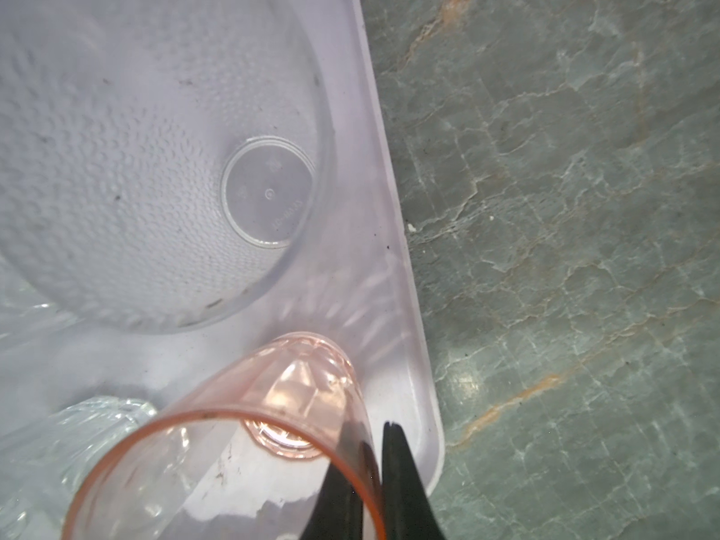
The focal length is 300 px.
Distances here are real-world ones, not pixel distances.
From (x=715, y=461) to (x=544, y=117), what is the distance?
181 mm

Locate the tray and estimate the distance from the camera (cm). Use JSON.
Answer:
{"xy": [396, 299], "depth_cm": 14.0}

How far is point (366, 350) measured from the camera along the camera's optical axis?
0.143m

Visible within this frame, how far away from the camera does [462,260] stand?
141mm

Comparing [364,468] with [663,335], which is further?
[663,335]

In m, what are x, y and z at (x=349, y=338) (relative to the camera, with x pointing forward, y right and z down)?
(0.143, -0.005, 0.030)

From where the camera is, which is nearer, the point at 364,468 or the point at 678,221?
the point at 364,468

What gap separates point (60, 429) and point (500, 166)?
24.2 centimetres

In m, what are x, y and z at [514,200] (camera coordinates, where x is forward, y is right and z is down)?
(0.138, 0.072, -0.030)

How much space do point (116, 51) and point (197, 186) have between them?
63 mm

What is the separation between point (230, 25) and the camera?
0.435 feet

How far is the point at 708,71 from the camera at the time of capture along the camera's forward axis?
13.1cm

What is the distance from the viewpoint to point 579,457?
0.147 metres

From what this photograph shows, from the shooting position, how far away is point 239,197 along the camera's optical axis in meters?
0.140

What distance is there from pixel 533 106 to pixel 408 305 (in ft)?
0.333

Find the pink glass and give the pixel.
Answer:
[275,397]

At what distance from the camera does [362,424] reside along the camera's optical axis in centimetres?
12.3

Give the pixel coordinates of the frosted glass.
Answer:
[134,164]

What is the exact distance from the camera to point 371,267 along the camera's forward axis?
13.9 centimetres
